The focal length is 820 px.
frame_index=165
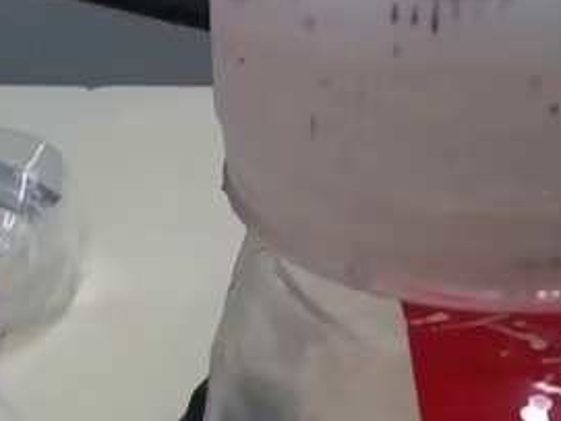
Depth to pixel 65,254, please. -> About 14.1 inches.
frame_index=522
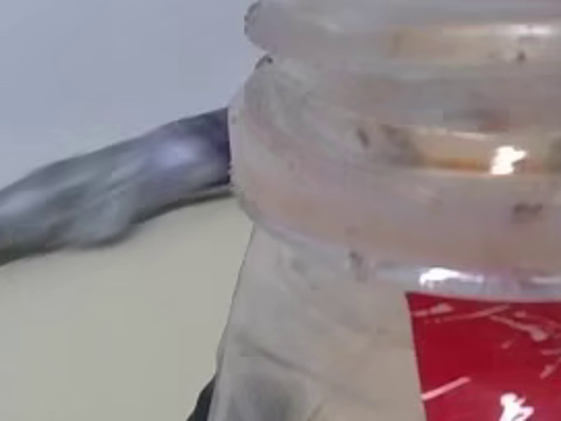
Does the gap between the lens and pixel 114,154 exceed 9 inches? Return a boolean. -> True
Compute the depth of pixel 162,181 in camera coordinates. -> About 18.2 inches.
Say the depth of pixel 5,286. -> About 16.6 inches.
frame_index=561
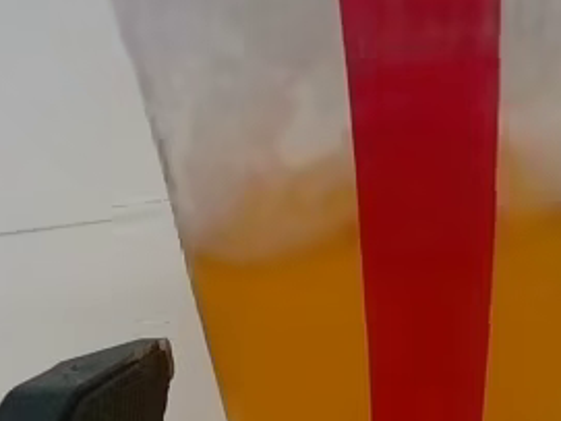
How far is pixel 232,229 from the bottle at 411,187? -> About 0.7 inches.
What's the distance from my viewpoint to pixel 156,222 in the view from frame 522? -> About 18.3 inches.
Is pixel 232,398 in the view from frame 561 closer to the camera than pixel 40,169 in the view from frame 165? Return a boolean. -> True
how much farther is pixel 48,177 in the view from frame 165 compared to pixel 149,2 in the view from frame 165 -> About 11.1 inches.
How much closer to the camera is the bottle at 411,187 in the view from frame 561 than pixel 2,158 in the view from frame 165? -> 10.6 inches.
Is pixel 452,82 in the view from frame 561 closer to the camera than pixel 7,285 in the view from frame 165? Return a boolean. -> True
